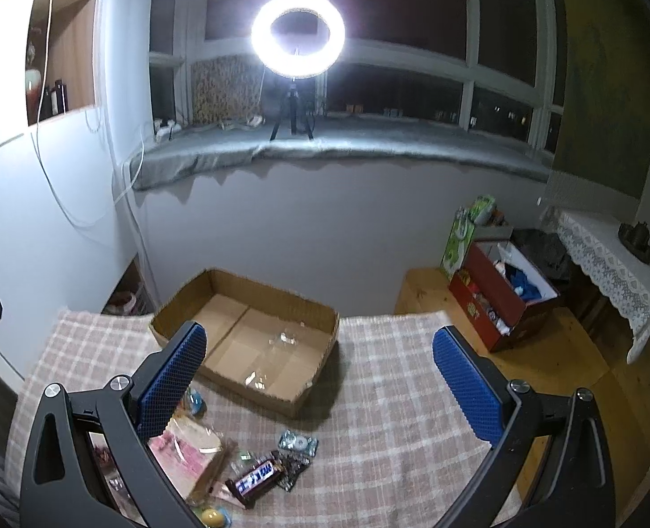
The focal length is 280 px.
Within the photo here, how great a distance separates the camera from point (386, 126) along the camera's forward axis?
105.1 centimetres

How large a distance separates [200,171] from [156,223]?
0.808 feet

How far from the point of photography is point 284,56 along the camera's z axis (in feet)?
1.992

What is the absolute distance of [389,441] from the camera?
0.975ft

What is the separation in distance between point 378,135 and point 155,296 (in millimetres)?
1026

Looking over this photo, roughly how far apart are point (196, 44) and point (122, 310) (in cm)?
128.2

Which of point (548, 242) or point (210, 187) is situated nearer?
point (210, 187)

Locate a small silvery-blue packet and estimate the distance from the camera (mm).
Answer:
(297,444), 292 mm

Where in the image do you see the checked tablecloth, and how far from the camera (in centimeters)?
[383, 411], 33.5 centimeters

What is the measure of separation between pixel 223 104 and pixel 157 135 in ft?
1.462

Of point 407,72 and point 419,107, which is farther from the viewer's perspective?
point 419,107

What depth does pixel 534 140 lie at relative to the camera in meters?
1.421

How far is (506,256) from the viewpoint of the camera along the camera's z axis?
2.511 feet

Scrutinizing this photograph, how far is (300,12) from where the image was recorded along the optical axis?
0.606 meters

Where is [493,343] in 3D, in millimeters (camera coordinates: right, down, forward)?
(481, 233, 660)

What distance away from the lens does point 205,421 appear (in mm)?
305

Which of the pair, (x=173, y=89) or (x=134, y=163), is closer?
(x=134, y=163)

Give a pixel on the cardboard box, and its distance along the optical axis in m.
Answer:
(249,345), 0.413 m

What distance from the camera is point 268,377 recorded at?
0.368 m

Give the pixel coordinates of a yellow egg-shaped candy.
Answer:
(213,518)

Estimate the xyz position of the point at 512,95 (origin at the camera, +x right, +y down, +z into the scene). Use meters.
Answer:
(1.259, -1.086, 1.243)
